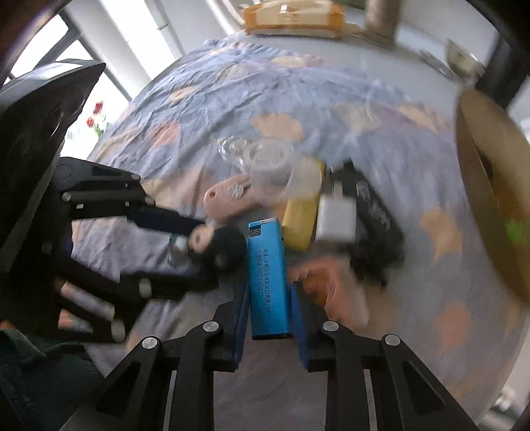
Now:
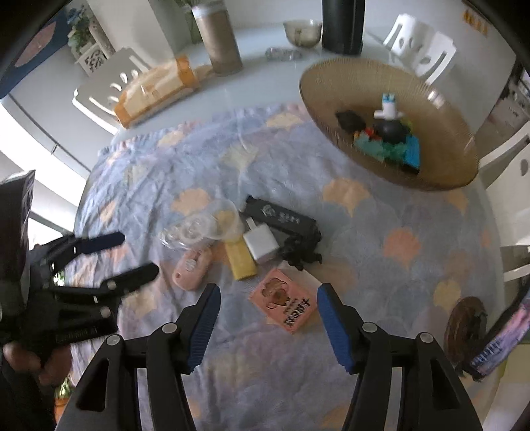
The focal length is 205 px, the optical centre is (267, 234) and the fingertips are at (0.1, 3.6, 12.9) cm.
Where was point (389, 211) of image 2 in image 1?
[466, 282]
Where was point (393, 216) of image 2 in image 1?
[465, 290]
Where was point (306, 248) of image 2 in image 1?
[380, 263]
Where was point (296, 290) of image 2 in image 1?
[338, 304]
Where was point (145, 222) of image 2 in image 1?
[213, 120]
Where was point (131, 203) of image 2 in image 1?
[210, 96]
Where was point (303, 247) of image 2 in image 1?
[376, 259]
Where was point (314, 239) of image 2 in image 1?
[393, 258]
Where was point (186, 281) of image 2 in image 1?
[217, 206]
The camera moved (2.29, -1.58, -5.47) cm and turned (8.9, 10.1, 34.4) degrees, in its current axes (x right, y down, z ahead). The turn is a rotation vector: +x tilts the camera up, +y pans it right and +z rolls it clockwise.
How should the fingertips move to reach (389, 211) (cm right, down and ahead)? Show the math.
Same point in image 1: (466, 282)
Lens distortion: too large to triangulate
Depth by eye ≈ 20.8 cm
Right of the camera ≈ 14.4 cm
Down from the camera ≈ -2.7 cm
Offset = (right, down, depth) - fingertips = (14.4, -2.7, 20.8) - (0.1, 3.6, 12.9) = (14.3, -6.3, 7.9) cm
Between the fingers? no
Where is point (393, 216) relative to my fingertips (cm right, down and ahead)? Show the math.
Same point in image 1: (465, 290)
Lens distortion: too large to triangulate
Depth by eye ≈ 20.6 cm
Right of the camera ≈ 14.8 cm
Down from the camera ≈ -2.1 cm
Offset = (right, down, depth) - fingertips = (14.8, -2.1, 20.6) - (0.1, 3.6, 12.9) = (14.7, -5.7, 7.7) cm
Between the fingers? no
